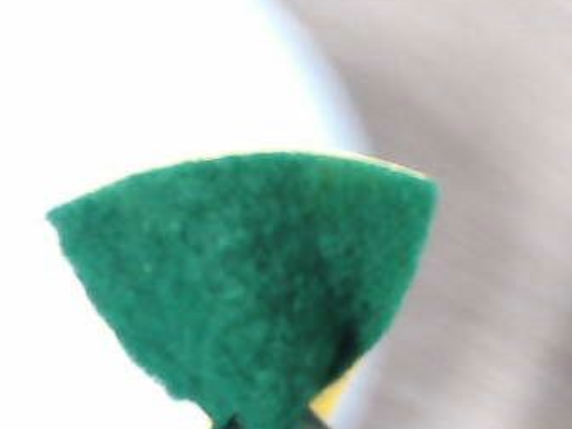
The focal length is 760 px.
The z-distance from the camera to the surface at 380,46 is 36.3 cm.
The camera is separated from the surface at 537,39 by 34.1 cm.
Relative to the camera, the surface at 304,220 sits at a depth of 13.0 cm.
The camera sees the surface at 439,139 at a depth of 33.3 cm.
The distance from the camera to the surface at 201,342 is 12.5 cm.
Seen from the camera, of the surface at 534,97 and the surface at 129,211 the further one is the surface at 534,97.
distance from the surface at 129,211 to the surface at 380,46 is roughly 25.2 cm
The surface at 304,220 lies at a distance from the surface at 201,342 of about 2.7 cm.
